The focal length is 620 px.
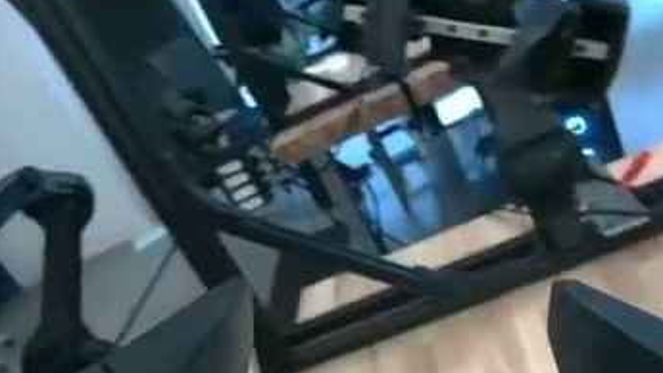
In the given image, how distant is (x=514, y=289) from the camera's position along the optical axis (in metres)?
0.679

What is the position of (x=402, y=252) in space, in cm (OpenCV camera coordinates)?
(10.0, 9.3, 86.7)

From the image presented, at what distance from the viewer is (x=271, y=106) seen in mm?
2210

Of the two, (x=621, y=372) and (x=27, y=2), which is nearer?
(x=621, y=372)

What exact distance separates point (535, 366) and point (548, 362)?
0.041 feet

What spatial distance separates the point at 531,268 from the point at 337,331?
239mm

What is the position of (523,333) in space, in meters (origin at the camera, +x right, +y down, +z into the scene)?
(0.192, 0.146, 0.610)

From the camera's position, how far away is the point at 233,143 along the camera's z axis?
1990 mm

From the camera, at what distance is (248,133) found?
205.4cm

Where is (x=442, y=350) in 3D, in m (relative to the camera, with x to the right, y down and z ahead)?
(0.117, 0.172, 0.647)

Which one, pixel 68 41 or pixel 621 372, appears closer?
pixel 621 372

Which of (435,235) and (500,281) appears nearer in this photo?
(500,281)

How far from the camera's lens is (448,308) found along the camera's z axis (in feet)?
2.298

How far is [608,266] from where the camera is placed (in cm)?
63.3

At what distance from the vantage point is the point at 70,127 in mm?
3728

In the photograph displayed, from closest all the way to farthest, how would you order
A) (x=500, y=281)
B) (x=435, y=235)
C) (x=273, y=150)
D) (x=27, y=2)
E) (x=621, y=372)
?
(x=621, y=372)
(x=27, y=2)
(x=500, y=281)
(x=435, y=235)
(x=273, y=150)

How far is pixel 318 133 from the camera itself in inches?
70.81

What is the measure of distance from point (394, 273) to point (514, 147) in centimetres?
20.1

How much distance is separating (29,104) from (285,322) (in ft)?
11.133

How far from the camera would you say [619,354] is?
3.25 inches

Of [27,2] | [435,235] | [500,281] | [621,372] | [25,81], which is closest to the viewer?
[621,372]

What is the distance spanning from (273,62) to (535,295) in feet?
5.500

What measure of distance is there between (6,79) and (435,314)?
11.862ft
